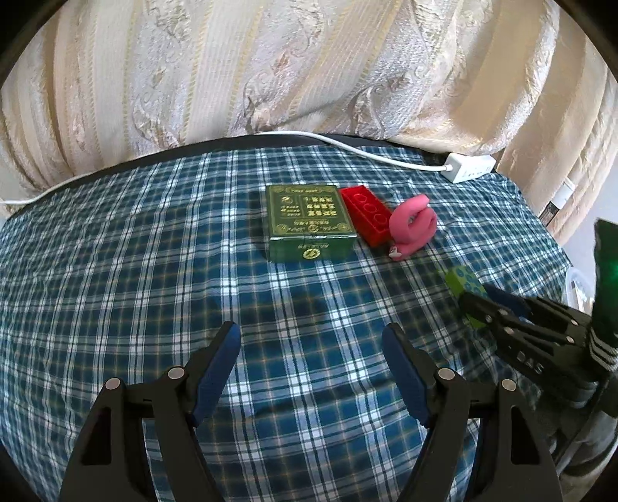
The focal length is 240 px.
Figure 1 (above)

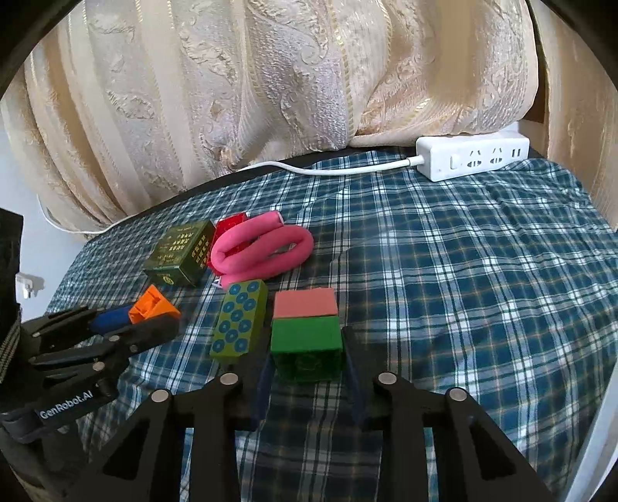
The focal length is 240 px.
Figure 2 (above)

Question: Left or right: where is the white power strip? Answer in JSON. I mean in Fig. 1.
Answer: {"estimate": "right"}

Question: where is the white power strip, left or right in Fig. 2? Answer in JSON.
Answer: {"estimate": "right"}

